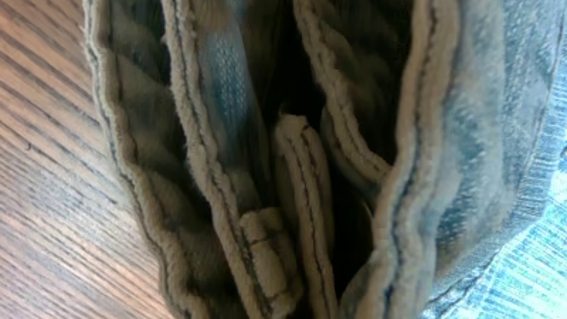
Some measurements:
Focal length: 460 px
Operator: From where this photo was taken, how far away is pixel column 91, row 255 in millimeters?
Robot: 179 mm
Operator: Which object, pixel column 114, row 221 or pixel column 166, row 132, has more distance to the camera?
Robot: Pixel column 114, row 221
Operator: Is pixel column 543, row 258 at a shallower depth than pixel column 132, row 139? Write 1 for yes and 0 for no.
Robot: 0
Operator: Determine whether pixel column 133, row 23 is located at a distance greater than 190 mm from the camera. Write 1 for yes and 0 for no.
Robot: 0
